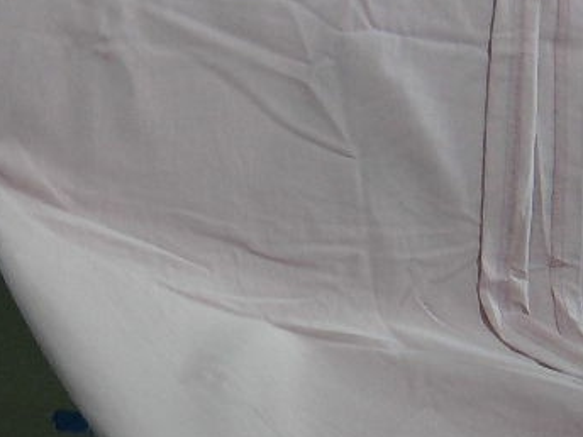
| the raised cloth at column 343, row 300 range from camera | 0.410 m |
| lens-to-spot at column 131, row 2 distance | 0.389 m |
| the spot at column 580, row 332 distance from viewpoint | 0.454 m |
